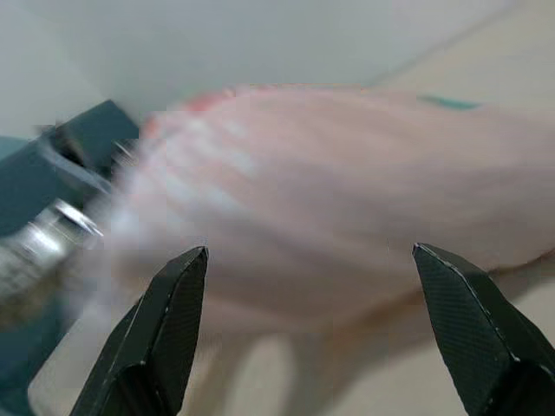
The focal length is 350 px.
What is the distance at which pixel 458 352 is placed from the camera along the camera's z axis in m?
0.085

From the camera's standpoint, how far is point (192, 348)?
90 millimetres

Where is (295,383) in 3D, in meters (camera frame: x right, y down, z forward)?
(0.015, 0.165, 0.320)

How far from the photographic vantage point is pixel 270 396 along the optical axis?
0.329 m

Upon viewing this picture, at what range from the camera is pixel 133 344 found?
69mm

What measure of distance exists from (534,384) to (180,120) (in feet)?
0.627

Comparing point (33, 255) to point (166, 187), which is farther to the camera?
point (33, 255)

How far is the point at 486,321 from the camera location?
0.242 feet

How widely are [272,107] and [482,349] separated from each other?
15.6 cm

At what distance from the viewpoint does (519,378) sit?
0.217ft

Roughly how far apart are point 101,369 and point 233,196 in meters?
0.120

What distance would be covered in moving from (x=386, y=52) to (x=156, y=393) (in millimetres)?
906

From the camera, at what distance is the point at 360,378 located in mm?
277

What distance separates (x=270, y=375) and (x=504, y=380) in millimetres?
320

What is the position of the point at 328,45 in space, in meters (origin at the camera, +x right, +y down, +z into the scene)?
(0.121, -0.385, 0.851)

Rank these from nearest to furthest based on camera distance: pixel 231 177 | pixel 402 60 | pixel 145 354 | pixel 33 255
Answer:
pixel 145 354, pixel 231 177, pixel 33 255, pixel 402 60

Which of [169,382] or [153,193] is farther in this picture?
[153,193]

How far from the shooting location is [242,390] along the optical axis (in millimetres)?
362

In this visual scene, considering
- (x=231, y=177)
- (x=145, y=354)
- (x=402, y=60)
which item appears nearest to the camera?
(x=145, y=354)

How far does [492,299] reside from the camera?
7.8 centimetres

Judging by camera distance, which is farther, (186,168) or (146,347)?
(186,168)

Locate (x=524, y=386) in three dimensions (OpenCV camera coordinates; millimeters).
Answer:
(47, 35, 67)

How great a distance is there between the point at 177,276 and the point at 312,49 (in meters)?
0.880
